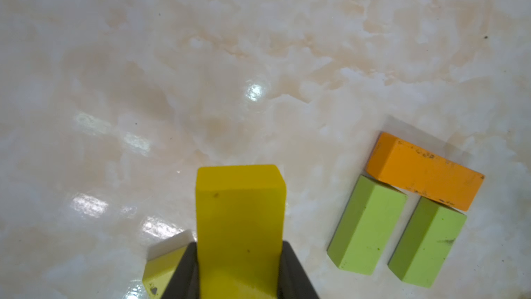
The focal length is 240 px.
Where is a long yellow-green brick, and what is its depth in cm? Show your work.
Pixel: (372, 212)
Opposite edges: (347, 270), (384, 184)
Size in pixels = √((384 − 347)² + (270 − 184)²) = 94 px
Real size ≈ 6.0 cm
Distance = focal length × real size / size in pixels = 240 × 6.0 / 94 = 15.3 cm
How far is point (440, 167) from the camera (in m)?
0.16
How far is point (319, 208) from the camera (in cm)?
16.3
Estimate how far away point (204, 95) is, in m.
0.13
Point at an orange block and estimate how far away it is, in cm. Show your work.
Pixel: (403, 165)
Opposite edges: (416, 192), (433, 154)
Size in pixels = √((433 − 416)² + (192 − 154)²) = 42 px
Real size ≈ 2.6 cm
Distance = focal length × real size / size in pixels = 240 × 2.6 / 42 = 14.9 cm
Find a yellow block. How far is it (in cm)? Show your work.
Pixel: (239, 193)
Opposite edges: (197, 248), (281, 246)
Size in pixels = √((281 − 197)² + (248 − 246)²) = 84 px
Real size ≈ 2.8 cm
Distance = focal length × real size / size in pixels = 240 × 2.8 / 84 = 8.0 cm
